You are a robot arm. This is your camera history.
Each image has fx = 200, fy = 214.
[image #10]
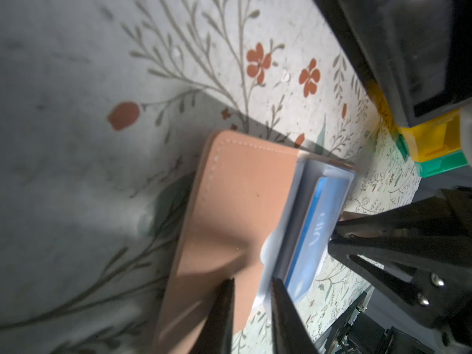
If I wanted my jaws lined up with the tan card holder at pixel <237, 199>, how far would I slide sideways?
Something like 0.2 in left.
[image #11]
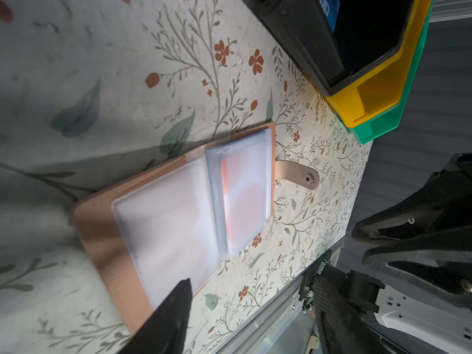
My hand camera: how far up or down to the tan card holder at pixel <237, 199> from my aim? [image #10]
Offset is 1.8 in up.
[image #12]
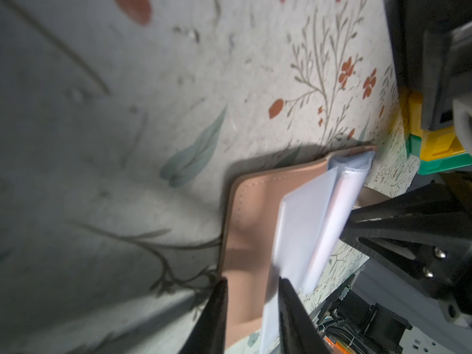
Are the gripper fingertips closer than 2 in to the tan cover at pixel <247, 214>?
Yep
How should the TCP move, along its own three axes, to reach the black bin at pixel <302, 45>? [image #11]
1.5 in right, 4.0 in up and 3.9 in forward from the fingertips.
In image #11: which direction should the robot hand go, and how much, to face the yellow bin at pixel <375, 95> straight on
That's 7.0 in right and 2.3 in up.
